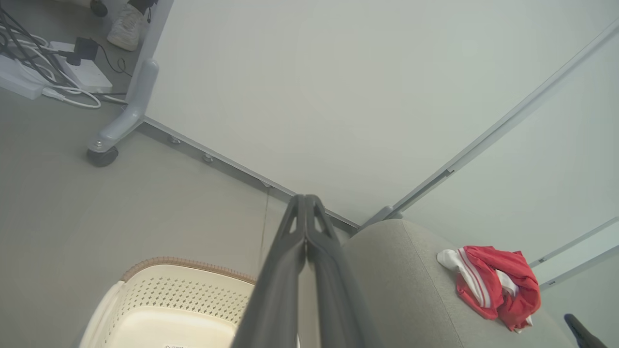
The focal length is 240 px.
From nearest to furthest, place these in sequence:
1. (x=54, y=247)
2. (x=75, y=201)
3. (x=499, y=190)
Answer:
1. (x=54, y=247)
2. (x=75, y=201)
3. (x=499, y=190)

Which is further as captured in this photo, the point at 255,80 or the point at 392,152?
the point at 392,152

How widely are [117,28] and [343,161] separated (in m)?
1.186

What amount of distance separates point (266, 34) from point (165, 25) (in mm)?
245

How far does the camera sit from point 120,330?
0.386m

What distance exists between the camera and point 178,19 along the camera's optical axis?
546 mm

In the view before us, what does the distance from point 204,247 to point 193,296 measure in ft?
0.575

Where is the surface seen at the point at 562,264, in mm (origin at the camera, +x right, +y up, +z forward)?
(1430, -453, 1252)

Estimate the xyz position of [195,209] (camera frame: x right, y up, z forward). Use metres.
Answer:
(-0.333, -0.073, 0.676)

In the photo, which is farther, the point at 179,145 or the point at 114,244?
the point at 179,145

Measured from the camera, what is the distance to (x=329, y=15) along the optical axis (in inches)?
22.24

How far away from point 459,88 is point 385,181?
0.390 meters

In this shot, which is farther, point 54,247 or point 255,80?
point 255,80

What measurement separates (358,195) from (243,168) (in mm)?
458

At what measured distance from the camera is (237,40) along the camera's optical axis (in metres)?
0.584

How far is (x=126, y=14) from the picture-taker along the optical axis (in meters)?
1.025

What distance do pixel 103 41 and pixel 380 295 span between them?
1455mm

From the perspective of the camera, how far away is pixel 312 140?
782 mm

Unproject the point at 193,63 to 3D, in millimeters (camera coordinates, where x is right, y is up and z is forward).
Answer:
(-309, 321, 609)

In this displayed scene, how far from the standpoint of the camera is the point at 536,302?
473mm

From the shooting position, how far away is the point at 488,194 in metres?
1.002

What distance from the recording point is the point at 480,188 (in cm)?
97.7

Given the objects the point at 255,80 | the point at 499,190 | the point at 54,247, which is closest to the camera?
the point at 54,247
